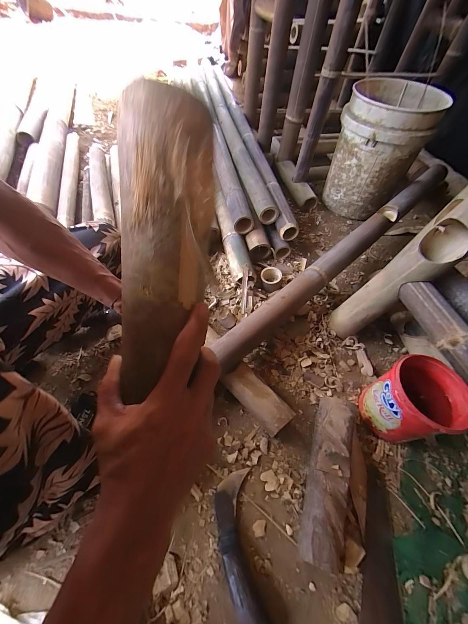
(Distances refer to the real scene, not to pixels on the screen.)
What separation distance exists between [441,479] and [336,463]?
23.5 centimetres

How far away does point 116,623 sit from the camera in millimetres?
140

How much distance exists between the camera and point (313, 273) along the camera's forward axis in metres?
0.64

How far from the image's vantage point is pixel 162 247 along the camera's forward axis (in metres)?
0.17

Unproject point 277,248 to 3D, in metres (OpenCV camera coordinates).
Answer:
(0.141, -0.206, 0.794)

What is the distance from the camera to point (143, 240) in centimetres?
17.2

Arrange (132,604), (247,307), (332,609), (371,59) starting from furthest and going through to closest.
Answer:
(371,59) > (247,307) > (332,609) > (132,604)

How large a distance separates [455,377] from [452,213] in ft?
1.02

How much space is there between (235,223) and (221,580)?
80.5cm

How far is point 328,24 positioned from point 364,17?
36.7cm

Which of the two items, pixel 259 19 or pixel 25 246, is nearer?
pixel 25 246

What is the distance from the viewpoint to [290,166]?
41.83 inches

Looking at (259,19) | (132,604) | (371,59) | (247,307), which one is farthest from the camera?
(371,59)

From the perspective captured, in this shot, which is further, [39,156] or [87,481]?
[39,156]

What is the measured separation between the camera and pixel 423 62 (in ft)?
3.94

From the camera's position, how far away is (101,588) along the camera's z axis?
145mm

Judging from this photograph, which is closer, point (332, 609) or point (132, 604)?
point (132, 604)

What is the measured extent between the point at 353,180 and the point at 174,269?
3.207ft

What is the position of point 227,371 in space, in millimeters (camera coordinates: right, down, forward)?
(-16, 132, 548)

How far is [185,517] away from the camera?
0.44 m

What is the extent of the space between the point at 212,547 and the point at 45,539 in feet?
0.91

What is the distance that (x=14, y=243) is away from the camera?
0.30m

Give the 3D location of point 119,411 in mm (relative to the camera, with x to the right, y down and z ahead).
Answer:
(-90, 79, 195)
